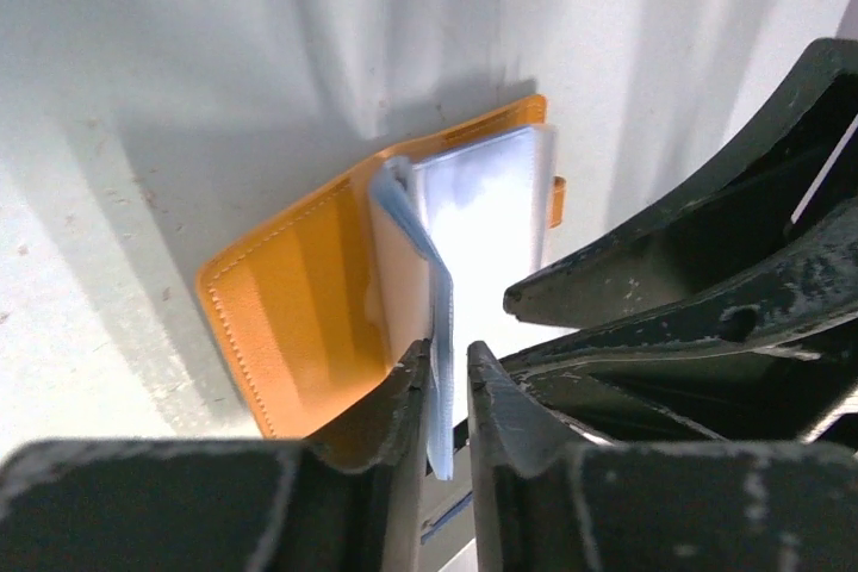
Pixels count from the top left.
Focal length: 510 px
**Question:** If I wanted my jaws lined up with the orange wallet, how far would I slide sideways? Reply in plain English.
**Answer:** Lining my fingers up with the orange wallet takes a sideways move of 5.2 centimetres to the left.

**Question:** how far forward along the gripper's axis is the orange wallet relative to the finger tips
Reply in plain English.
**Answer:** The fingertips would draw level with the orange wallet after a forward move of 2.8 centimetres.

